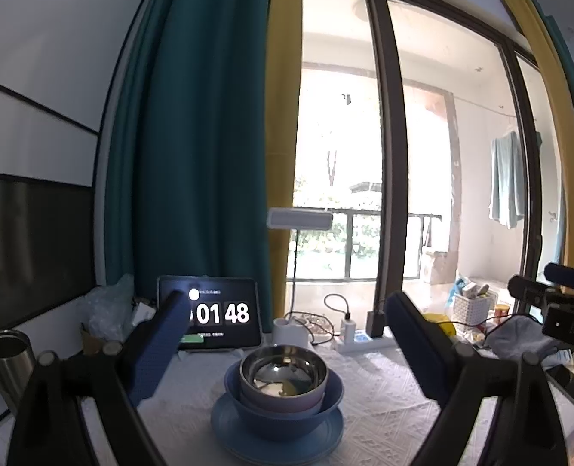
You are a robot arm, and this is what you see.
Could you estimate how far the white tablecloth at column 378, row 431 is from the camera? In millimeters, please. About 315 mm.
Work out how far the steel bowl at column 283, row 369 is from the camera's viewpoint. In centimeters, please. About 33.6 cm.
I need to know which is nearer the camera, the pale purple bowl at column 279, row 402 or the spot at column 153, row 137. The pale purple bowl at column 279, row 402.
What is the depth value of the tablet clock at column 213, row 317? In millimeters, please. About 581 mm.
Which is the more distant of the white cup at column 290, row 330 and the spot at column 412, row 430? The white cup at column 290, row 330.
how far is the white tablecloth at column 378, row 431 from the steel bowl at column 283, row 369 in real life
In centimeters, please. About 20.0 cm.
